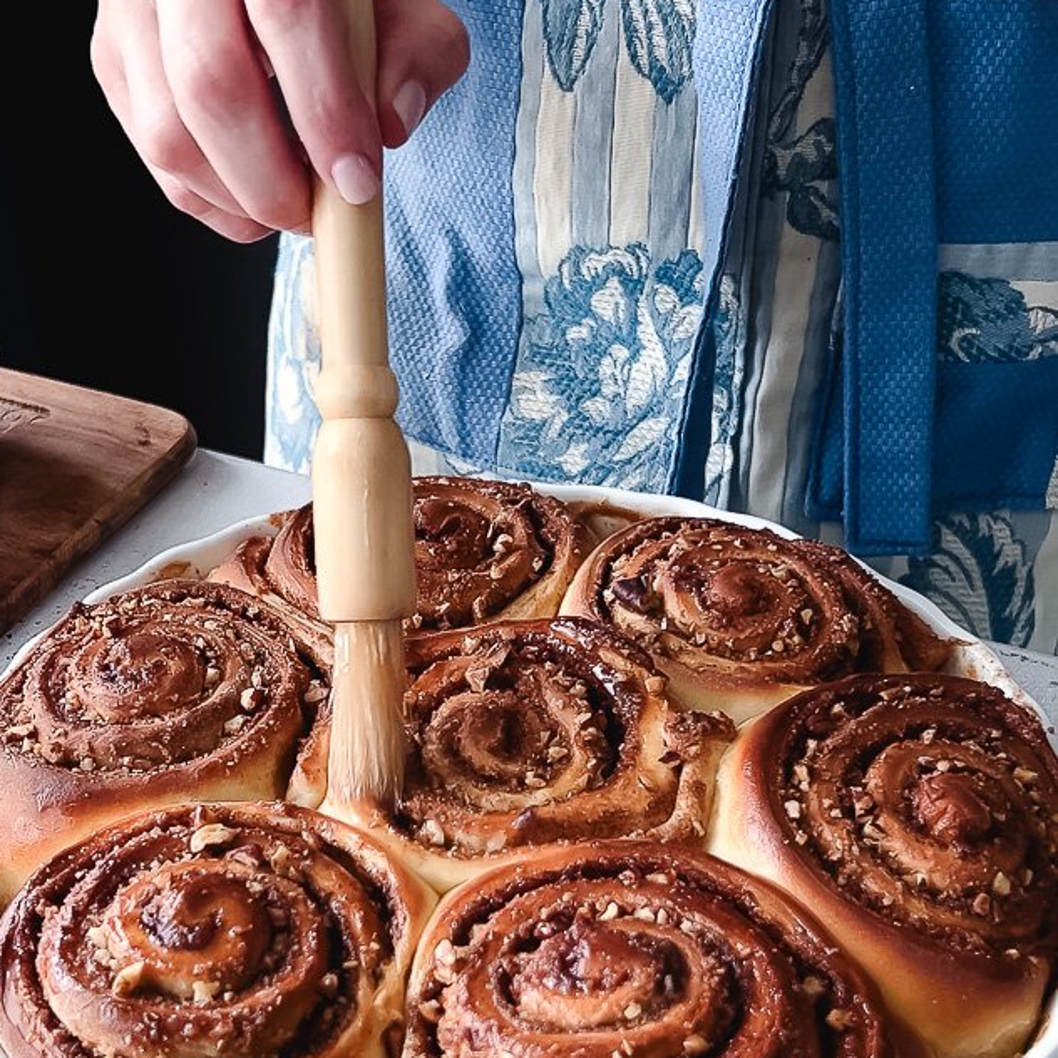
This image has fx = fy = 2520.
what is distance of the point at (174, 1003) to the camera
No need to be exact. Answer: 519 millimetres
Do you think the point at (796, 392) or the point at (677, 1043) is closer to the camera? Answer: the point at (677, 1043)
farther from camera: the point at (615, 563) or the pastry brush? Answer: the point at (615, 563)
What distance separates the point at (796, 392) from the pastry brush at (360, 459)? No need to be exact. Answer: 211 millimetres
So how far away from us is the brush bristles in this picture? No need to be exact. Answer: 555 millimetres
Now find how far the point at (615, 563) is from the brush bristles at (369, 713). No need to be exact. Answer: 108 millimetres
